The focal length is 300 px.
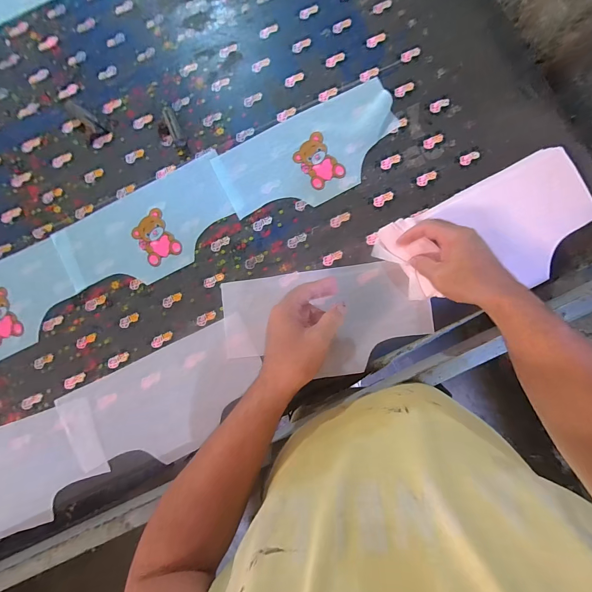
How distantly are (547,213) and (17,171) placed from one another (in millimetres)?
872

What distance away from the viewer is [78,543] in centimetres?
47.8

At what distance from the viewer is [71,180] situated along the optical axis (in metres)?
0.519

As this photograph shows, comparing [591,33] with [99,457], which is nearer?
[99,457]

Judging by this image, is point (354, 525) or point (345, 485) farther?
point (345, 485)

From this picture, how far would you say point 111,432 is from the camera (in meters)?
0.475

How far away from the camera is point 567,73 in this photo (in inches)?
30.48

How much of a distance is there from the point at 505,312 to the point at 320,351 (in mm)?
219

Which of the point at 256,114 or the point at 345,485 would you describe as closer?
the point at 345,485

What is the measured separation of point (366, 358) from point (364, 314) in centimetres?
6.9

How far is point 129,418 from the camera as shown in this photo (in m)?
0.474

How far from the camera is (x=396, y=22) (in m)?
0.518

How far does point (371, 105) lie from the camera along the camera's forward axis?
0.498 m

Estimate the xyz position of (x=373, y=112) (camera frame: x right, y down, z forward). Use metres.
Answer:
(0.127, -0.301, 0.497)

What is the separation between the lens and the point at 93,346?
1.604ft

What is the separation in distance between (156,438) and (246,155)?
476 mm

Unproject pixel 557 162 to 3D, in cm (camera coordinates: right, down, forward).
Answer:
(39.6, -20.3, 45.9)

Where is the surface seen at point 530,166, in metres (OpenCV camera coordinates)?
(0.362, -0.199, 0.467)

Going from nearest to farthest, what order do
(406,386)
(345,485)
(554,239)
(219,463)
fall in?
1. (345,485)
2. (219,463)
3. (406,386)
4. (554,239)

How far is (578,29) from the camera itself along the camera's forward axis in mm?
719

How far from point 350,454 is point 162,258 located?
1.312 ft

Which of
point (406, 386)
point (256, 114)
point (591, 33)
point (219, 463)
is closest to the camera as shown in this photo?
point (219, 463)

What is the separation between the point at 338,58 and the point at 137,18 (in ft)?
1.215
